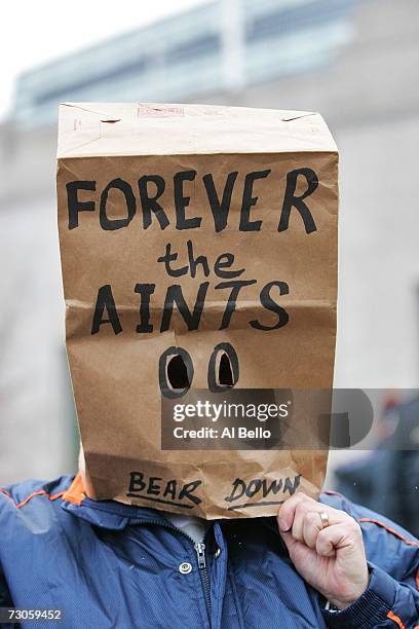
The brown paper bag near 199,298 has a width of 0.28 m.
Relative to the camera, the jacket zipper near 198,554 sits at a depth of 1.35 m.
At its longest, the brown paper bag near 199,298 measures roughly 0.43 m.
Along the camera's viewing axis, the brown paper bag near 199,298 is 1.29 m out.
